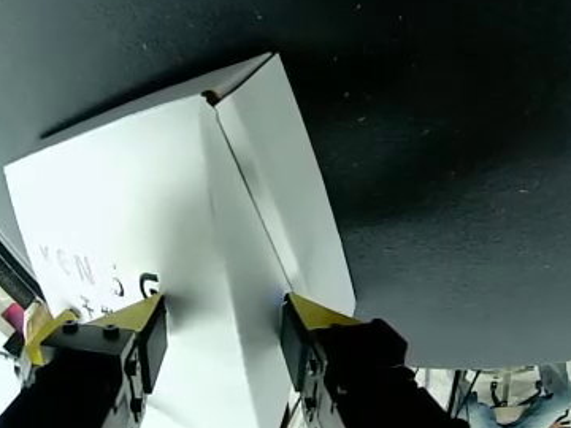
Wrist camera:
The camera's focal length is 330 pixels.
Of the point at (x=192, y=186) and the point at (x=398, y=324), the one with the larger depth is the point at (x=398, y=324).
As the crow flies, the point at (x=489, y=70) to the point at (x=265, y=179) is 7.8 cm.
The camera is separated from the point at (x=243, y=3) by 9.2 cm.
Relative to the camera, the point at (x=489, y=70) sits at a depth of 8.1 cm.
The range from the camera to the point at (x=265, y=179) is 9.8 cm.
